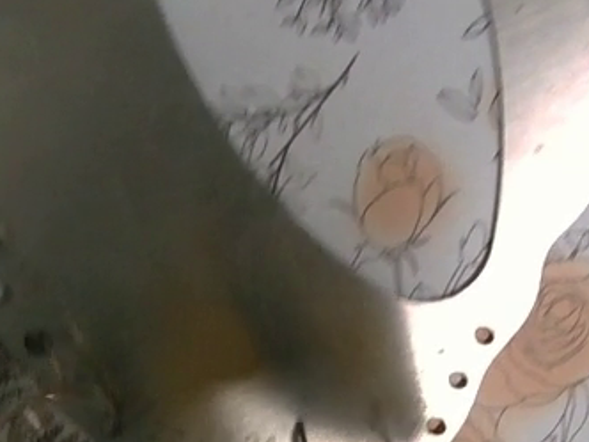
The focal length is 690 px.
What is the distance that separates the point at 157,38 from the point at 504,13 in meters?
0.059

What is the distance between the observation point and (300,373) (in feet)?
0.411

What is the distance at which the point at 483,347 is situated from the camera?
126 mm

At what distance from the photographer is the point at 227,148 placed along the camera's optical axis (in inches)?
4.77

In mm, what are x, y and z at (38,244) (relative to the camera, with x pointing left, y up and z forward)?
(43, -4, 121)

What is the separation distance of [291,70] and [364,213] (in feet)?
0.089

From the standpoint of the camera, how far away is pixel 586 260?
12.5 centimetres

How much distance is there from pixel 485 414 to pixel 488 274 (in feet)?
0.091

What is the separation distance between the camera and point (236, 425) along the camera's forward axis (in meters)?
0.126

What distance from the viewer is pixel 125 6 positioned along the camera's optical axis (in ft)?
0.388

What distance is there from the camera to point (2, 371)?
123 mm

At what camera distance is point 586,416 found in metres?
0.128

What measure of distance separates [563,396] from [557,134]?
0.165 ft

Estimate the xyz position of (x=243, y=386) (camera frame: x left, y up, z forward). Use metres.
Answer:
(0.009, -0.030, 0.125)
